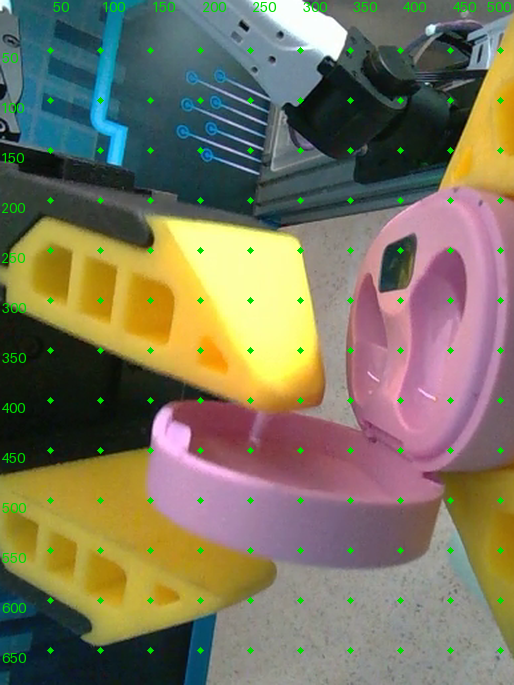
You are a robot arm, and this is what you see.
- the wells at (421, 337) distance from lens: 7.2 cm
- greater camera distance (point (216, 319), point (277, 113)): Point (277, 113)
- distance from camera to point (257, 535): 6.1 cm
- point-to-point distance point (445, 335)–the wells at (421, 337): 0.4 cm
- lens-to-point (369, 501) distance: 6.4 cm
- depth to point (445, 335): 6.9 cm
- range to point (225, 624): 67.2 cm
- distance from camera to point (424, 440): 6.4 cm
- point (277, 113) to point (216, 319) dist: 71.5 cm
